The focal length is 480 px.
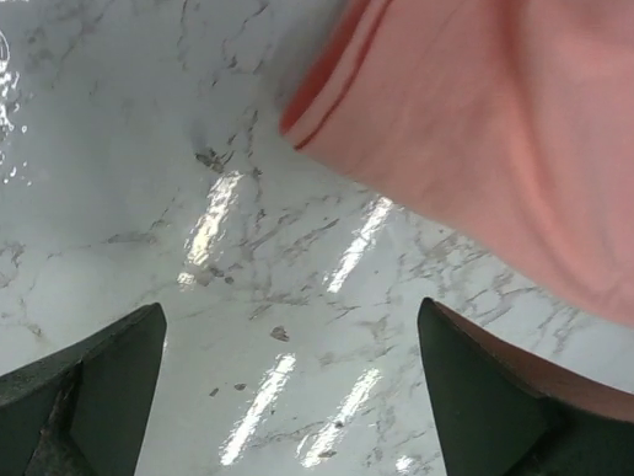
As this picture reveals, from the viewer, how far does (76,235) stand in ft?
0.496

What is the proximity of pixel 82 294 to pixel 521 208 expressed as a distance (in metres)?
0.179

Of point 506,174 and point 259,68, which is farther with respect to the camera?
point 506,174

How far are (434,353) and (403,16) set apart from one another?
0.321 feet

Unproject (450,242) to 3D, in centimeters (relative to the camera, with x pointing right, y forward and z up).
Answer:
(5.7, 20.8, -0.2)

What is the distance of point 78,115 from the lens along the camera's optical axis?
133 millimetres

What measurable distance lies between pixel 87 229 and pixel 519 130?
16.0cm

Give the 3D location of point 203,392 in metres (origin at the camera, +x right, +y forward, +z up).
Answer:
(-0.050, 0.208, -0.068)

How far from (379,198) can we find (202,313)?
8.1cm

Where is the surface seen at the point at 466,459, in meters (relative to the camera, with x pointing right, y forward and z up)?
(0.034, 0.108, -0.050)

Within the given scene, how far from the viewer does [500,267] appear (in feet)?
0.747

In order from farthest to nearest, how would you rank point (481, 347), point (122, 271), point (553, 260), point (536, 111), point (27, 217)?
point (553, 260)
point (536, 111)
point (122, 271)
point (27, 217)
point (481, 347)

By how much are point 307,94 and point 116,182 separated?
0.065 m

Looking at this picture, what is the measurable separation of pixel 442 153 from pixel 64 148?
0.419 feet

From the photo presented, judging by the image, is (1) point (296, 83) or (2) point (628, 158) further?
(2) point (628, 158)

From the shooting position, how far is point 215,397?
21.2 cm

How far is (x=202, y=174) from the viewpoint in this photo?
155 mm

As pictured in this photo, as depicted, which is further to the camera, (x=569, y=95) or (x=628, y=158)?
(x=628, y=158)

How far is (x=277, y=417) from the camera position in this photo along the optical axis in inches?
9.20

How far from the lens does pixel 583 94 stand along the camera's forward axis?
18.9cm

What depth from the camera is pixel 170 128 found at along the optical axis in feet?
0.471

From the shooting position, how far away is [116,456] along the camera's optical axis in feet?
0.340

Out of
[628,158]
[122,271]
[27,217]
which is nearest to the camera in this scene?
[27,217]
